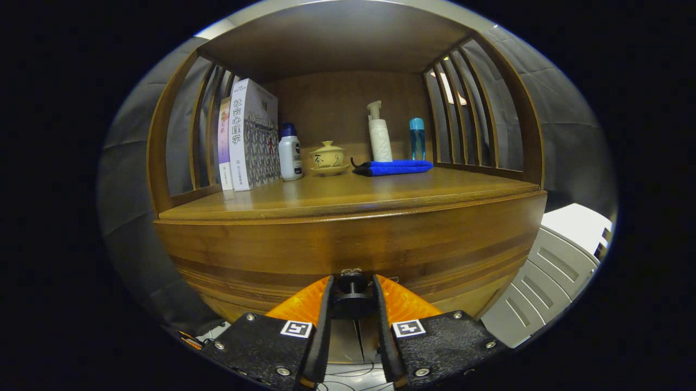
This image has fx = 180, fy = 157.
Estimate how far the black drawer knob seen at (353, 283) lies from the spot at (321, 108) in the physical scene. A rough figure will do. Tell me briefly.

Estimated: 48cm.

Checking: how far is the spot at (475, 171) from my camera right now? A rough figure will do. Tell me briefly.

It's about 28cm away.

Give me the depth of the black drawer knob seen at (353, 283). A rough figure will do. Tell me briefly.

Roughly 13cm.

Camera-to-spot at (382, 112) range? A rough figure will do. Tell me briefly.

It's about 43cm away.

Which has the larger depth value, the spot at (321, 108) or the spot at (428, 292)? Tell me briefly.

The spot at (321, 108) sits farther back.

